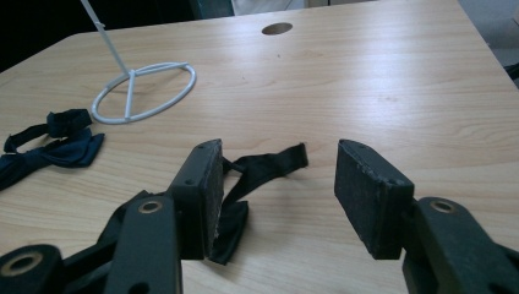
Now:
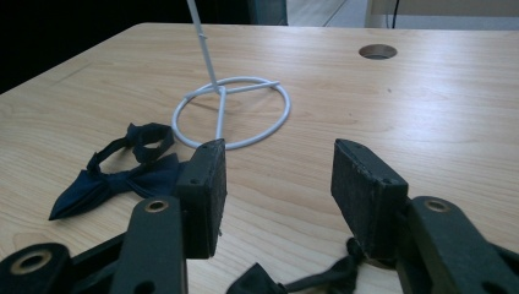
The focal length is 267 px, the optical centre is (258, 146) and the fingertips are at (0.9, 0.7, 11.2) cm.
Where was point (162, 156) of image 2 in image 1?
[76, 132]
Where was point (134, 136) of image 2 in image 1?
[51, 121]
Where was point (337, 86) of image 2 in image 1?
[237, 59]
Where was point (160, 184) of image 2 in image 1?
[73, 152]
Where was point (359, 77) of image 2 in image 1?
[257, 50]
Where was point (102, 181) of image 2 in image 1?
[17, 159]
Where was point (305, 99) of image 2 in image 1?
[209, 73]
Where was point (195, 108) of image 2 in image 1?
[115, 95]
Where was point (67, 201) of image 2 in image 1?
out of view
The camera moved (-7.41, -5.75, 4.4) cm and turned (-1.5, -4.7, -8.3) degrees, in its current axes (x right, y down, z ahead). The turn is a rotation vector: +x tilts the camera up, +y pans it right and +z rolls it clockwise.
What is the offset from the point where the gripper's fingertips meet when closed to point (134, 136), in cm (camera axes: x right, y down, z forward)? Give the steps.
Same point in image 1: (51, 121)
Lens distortion: small
Corrected for the turn = (51, 121) rotated by (1.5, 4.7, 8.3) degrees = (89, 89)
Disparity in y = 89 - 136 = -47 px
Pixels from centre = 89 - 146 = -57 px
Depth = (focal length · move down - pixels from centre · move ahead) / disparity = (267 · (-5.75) - (-57) · 4.4) / (-47) = (-1535.25 - (-250.8)) / (-47) = -1284.45 / (-47) = 27.3 cm
Right of the camera ≈ -12.9 cm
Down from the camera ≈ -1.0 cm
Offset = (right, down, depth) - fingertips = (-12.9, -1.0, 27.3) - (0.9, 0.7, 11.2) = (-13.8, -1.7, 16.1) cm
Between the fingers? no
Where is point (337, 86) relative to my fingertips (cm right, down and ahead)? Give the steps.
Same point in image 1: (237, 59)
Lens distortion: small
Corrected for the turn = (237, 59) rotated by (1.5, 4.7, 8.3) degrees = (272, 51)
Disparity in x = 272 - 337 = -65 px
Pixels from centre = 272 - 258 = 14 px
Depth = (focal length · move right - pixels from centre · move ahead) / disparity = (267 · (-7.41) - 14 · 4.4) / (-65) = (-1978.47 - 61.6) / (-65) = -2040.07 / (-65) = 31.4 cm
Right of the camera = (x - centre x) · depth / focal length = (337 - 258) · 31.4 / 267 = 9.3 cm
Down from the camera = (y - centre y) · depth / focal length = (86 - 146) · 31.4 / 267 = -7.1 cm
Offset = (right, down, depth) - fingertips = (9.3, -7.1, 31.4) - (0.9, 0.7, 11.2) = (8.4, -7.8, 20.2) cm
Between the fingers? no
